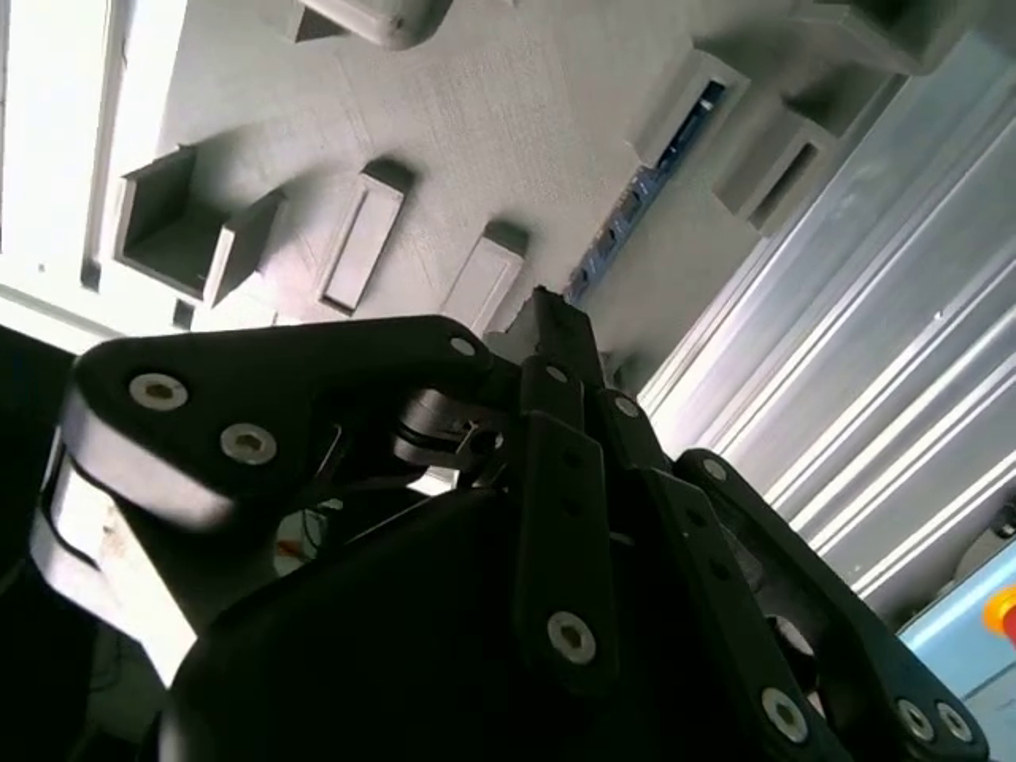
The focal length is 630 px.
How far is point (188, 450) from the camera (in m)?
0.071
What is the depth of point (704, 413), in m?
0.276
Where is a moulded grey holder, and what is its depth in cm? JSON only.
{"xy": [188, 246], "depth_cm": 22.8}
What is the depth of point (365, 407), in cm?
10.4
